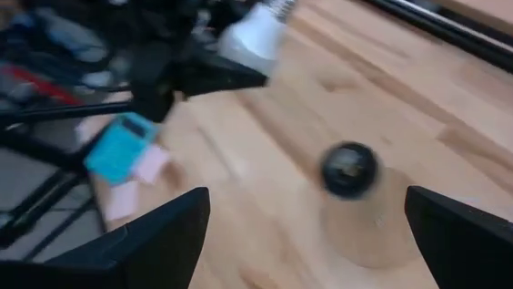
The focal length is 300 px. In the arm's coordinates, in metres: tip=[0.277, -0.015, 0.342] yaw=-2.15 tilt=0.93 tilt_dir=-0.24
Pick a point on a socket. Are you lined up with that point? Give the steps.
Socket: at (347, 166)
Where the gripper would land if lowered vertically: (404, 280)
Gap right in the image: about -0.017 m
Gap up in the image: about 0.076 m
Image right, in the arm's axes = (cos(yaw), sin(yaw)) = (cos(-2.15), sin(-2.15)) = (-0.547, -0.837)
Image up, in the arm's axes = (-sin(yaw), cos(yaw)) = (0.837, -0.547)
Move = gap right * image right + gap up * image up = -0.017 * (-0.547, -0.837) + 0.076 * (0.837, -0.547) = (0.073, -0.027) m
New position = tip + move = (0.277, -0.015) + (0.073, -0.027) = (0.350, -0.042) m
Distance to move = sqrt(0.073^2 + (-0.027)^2) = 0.078 m
Lined up (within 0.02 m)? 0.078 >= 0.02, so no
